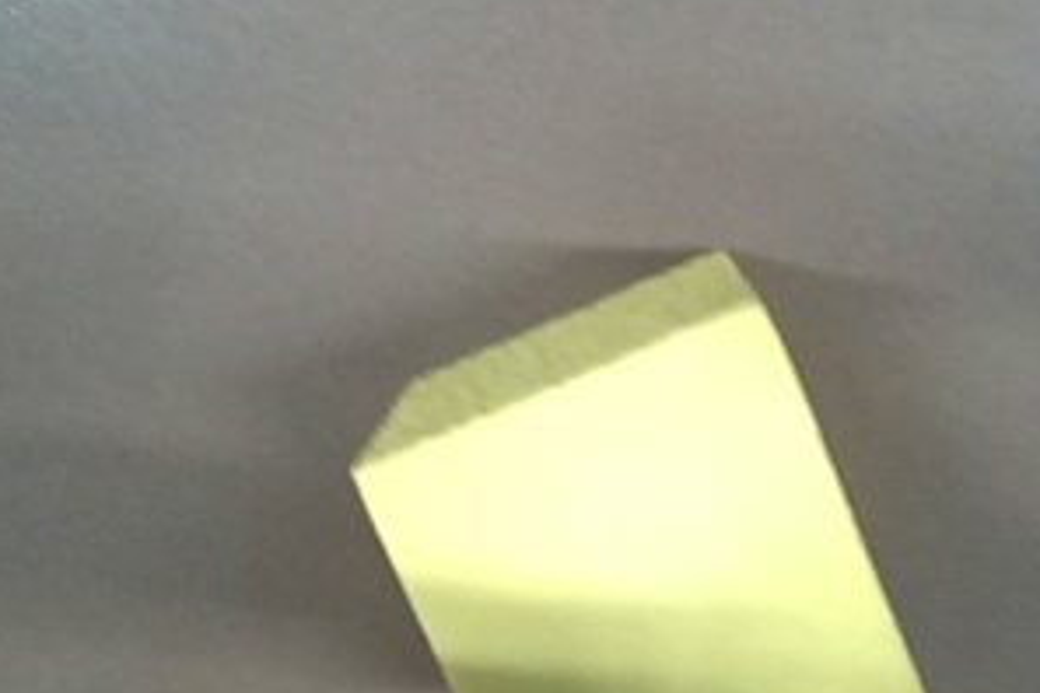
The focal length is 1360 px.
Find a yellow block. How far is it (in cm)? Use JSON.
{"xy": [607, 502], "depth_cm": 18.1}
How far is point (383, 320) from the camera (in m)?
0.239
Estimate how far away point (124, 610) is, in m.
0.251
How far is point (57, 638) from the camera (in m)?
0.253
